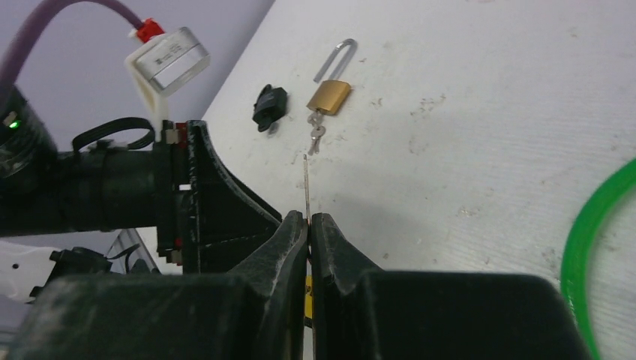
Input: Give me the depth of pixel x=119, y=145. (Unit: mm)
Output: 229 millimetres.
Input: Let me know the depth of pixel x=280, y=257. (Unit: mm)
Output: 91 millimetres.
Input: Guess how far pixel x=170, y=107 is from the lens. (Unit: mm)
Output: 769 millimetres.
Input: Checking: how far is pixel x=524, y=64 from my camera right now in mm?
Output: 282 millimetres.
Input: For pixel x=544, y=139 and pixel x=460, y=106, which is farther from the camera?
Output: Pixel x=460, y=106.
